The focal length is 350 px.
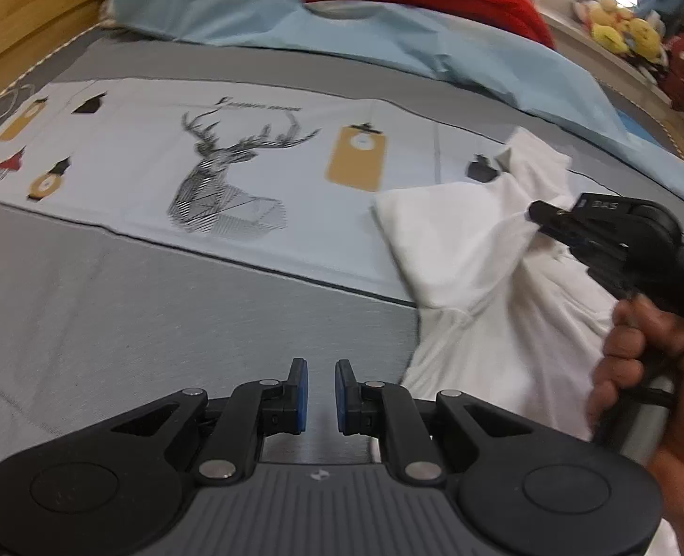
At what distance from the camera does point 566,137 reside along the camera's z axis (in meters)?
0.545

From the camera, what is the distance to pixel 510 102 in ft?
1.839

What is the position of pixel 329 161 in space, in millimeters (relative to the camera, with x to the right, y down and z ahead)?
(-14, -133, 388)

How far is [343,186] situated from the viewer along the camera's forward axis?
36.9 centimetres

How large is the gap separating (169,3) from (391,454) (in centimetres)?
82.5

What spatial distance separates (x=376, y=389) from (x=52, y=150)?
54.2cm

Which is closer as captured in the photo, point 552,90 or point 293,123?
point 293,123

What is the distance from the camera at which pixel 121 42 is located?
55.7 centimetres

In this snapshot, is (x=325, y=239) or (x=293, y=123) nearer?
(x=325, y=239)

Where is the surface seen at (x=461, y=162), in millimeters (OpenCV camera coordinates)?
(159, -151, 428)

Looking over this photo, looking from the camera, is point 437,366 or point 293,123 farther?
point 293,123

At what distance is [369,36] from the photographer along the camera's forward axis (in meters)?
0.569

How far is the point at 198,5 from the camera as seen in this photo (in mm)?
507

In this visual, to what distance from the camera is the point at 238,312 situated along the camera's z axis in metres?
0.277

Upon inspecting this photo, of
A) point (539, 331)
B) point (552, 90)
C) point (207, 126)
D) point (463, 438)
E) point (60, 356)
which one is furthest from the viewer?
point (552, 90)

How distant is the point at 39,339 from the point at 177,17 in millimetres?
674

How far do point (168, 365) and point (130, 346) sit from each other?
40 millimetres

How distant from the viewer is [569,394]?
0.271 meters

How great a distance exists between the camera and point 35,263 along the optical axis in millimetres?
266

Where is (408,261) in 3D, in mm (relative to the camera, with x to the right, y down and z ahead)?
(61, -15, 317)

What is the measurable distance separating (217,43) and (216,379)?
0.647m

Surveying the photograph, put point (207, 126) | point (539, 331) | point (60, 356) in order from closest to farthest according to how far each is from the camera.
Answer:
point (60, 356)
point (539, 331)
point (207, 126)

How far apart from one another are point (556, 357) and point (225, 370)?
299 millimetres
